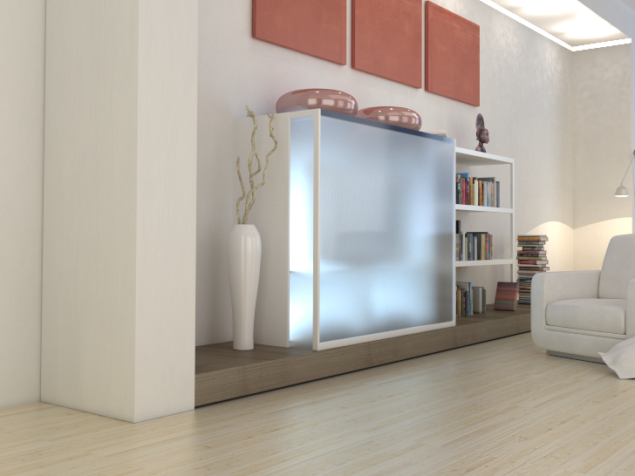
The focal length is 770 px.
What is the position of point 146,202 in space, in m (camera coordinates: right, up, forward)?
(-0.76, 0.16, 3.42)

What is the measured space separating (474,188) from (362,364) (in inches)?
97.5

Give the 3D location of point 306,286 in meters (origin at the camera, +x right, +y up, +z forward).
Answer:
(-0.06, -0.28, 4.50)

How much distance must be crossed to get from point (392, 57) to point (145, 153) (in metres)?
3.35

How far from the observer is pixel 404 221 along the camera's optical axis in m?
5.19

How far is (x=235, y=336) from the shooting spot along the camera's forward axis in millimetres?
4460

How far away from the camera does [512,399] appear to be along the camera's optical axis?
391 cm

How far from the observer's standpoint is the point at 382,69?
20.2 ft

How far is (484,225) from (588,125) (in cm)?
281

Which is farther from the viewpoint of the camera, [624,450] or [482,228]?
[482,228]

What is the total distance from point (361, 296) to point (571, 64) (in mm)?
6195

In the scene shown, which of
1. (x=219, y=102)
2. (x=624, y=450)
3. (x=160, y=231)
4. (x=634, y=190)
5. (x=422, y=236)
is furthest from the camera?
(x=634, y=190)

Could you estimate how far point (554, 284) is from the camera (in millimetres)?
5478

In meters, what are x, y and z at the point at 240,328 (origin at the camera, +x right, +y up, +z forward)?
(-0.44, -0.52, 4.44)

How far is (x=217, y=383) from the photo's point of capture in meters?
3.77

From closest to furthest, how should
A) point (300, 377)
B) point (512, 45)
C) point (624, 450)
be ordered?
point (624, 450), point (300, 377), point (512, 45)

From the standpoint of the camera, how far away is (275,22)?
16.8ft

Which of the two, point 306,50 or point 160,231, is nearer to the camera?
point 160,231

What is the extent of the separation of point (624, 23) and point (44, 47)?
733 cm

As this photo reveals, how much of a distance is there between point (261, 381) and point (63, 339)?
1007 millimetres

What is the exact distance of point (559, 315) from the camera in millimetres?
5300

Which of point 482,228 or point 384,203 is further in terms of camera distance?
point 482,228

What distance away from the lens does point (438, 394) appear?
4.03 metres
